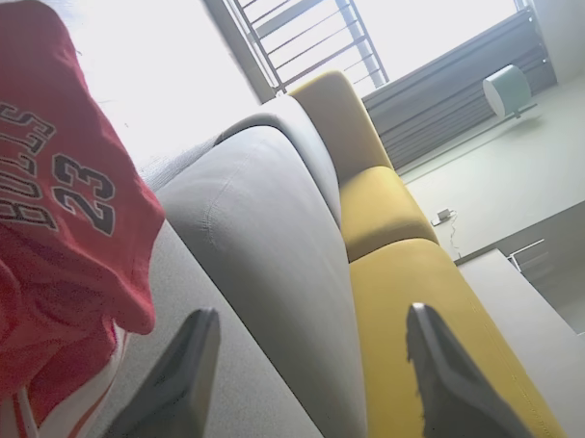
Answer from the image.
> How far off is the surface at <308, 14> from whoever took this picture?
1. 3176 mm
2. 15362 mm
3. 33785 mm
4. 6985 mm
1
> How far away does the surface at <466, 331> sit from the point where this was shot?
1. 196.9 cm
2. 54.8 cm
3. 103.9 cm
3
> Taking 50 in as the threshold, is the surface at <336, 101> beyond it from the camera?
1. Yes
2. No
1
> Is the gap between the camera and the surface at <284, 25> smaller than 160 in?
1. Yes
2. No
1
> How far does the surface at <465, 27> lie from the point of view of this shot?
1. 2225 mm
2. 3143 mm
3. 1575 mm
2
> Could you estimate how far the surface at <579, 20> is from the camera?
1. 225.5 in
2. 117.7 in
2
